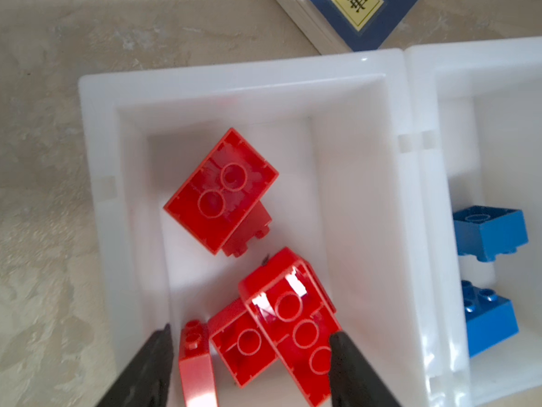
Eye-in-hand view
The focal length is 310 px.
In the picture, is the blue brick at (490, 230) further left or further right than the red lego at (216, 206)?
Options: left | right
right
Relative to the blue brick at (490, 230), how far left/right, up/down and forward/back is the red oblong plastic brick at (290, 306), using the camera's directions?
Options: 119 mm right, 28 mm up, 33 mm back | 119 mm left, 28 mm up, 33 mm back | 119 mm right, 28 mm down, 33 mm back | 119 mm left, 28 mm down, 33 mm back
119 mm left, 28 mm down, 33 mm back
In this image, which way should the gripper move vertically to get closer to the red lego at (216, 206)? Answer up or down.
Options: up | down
up
